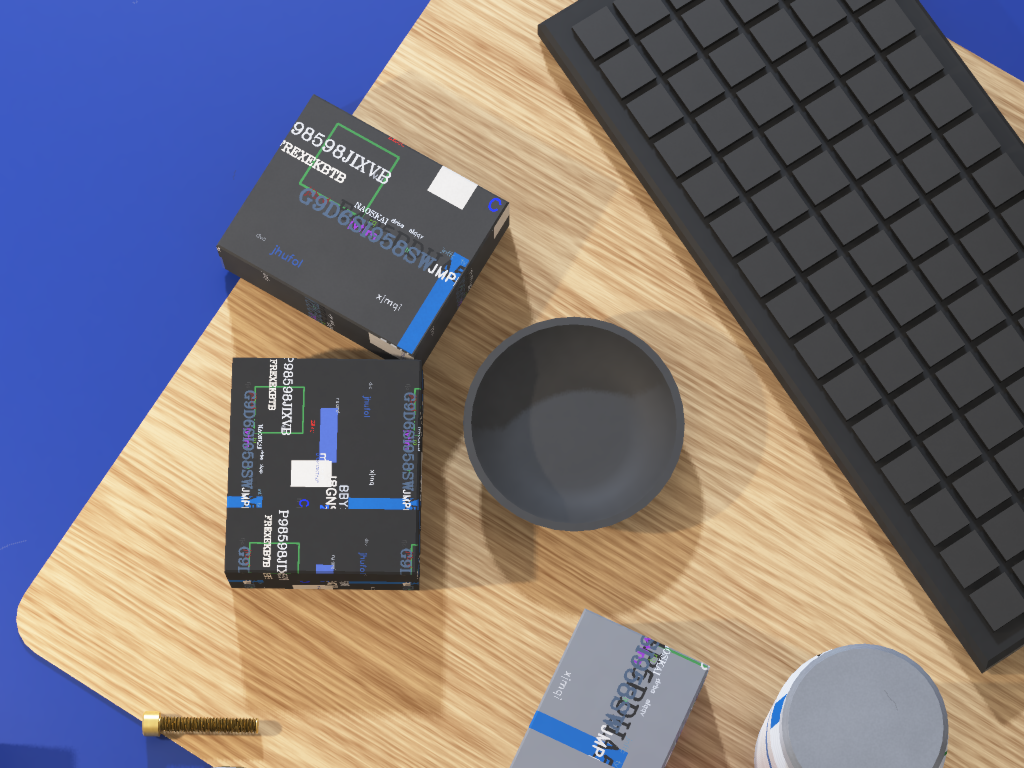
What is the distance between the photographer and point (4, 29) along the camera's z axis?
118.6cm

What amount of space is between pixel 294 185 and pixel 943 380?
25.4cm

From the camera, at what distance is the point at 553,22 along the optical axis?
3.840 ft

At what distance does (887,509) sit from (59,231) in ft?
1.09

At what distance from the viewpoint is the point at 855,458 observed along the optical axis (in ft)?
3.69

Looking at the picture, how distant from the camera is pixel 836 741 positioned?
1.01 meters

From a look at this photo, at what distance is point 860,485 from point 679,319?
9.5cm

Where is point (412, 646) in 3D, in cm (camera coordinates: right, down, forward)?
(-3.7, 9.7, 112.1)

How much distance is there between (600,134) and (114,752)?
301 mm

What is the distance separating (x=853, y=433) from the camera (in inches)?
44.39

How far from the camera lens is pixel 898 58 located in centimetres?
116.3

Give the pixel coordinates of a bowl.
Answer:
(573, 424)

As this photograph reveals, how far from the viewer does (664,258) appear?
1160mm

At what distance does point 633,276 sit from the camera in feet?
3.80

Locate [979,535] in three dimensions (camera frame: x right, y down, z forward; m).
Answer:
(0.173, 0.056, 1.117)

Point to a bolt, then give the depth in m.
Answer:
[195, 724], 1.106 m
